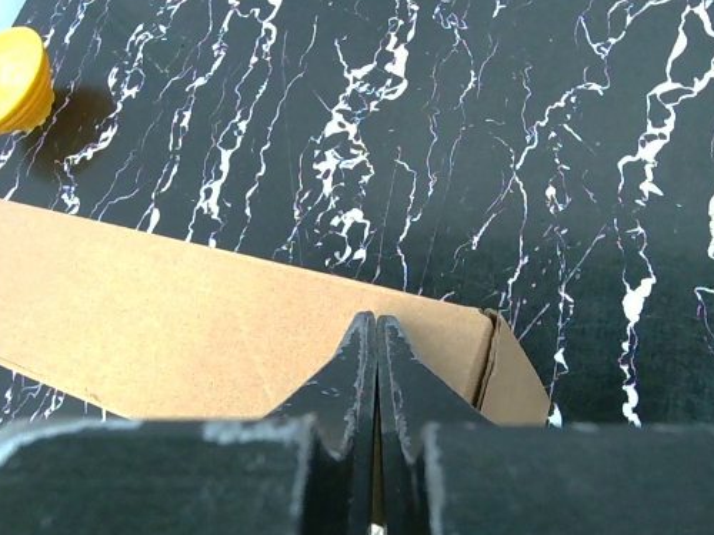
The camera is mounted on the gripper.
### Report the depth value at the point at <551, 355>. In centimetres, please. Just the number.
31

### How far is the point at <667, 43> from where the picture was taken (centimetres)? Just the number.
35

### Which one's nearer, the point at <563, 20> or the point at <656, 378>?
point at <656, 378>

